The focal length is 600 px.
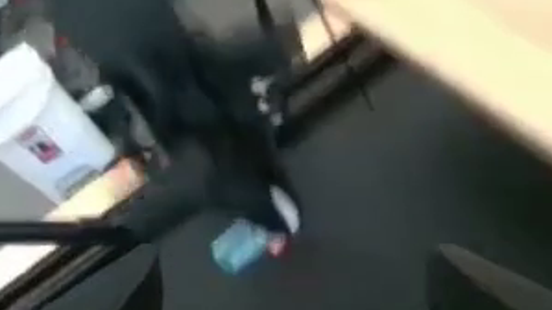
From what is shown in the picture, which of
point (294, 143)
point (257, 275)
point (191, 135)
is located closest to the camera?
point (191, 135)

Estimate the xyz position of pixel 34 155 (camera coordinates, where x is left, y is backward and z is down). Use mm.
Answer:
(1002, -2392, 4)

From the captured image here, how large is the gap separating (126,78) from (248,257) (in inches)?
10.18

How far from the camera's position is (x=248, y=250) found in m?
0.545

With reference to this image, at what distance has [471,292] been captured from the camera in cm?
8.9

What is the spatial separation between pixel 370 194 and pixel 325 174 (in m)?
0.061

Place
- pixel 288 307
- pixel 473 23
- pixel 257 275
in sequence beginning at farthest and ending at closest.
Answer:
pixel 257 275 → pixel 288 307 → pixel 473 23

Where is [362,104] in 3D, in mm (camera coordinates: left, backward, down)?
(-90, -635, -53)

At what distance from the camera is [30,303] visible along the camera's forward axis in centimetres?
66.1

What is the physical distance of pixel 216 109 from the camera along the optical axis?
0.358 metres

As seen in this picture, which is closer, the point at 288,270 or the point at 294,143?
the point at 288,270

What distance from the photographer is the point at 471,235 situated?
0.463 m

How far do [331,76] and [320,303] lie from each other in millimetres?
277

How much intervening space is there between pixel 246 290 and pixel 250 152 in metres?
0.194

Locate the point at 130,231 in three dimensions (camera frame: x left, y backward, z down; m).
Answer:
(0.161, -0.644, 0.084)

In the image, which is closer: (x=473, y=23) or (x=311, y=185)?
(x=473, y=23)

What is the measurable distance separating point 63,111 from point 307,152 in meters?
1.953

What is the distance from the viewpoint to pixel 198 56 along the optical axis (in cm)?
35.6

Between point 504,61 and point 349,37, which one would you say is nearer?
point 504,61

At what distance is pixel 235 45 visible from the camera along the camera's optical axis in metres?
0.347

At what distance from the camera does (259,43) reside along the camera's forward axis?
1.127 feet

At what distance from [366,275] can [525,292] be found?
409 mm

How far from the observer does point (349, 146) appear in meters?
0.599
